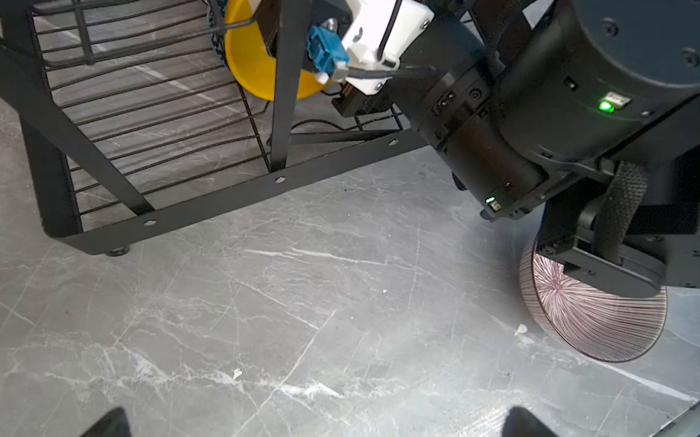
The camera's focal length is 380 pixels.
**Looking at this photo, would you say the spot at (x=310, y=12) is nearer to the camera than the spot at (x=490, y=404)?**
yes

**Tell me how far into the scene the spot at (x=371, y=237) sits, measured from the camera. Round it.**
Its depth is about 0.34 m.

**dist the spot at (x=466, y=216) to the spot at (x=371, y=237)? Round it.**
I'd say 0.10 m.

**distance camera the spot at (x=466, y=216)
Round it.**
I'd say 0.37 m.

**Can you tell if the spot at (x=462, y=43) is closer to the camera than the spot at (x=672, y=393)?**
yes

**How far off is the spot at (x=678, y=23) from whoever took this picture? Round it.**
Maybe 0.14 m.

**Estimate the distance that separates the spot at (x=310, y=12) and the spot at (x=490, y=404). Round it.**
Roughly 0.31 m in a straight line.

**distance from the spot at (x=462, y=43) to the spot at (x=678, y=23)? Round it.**
They're about 0.09 m apart.

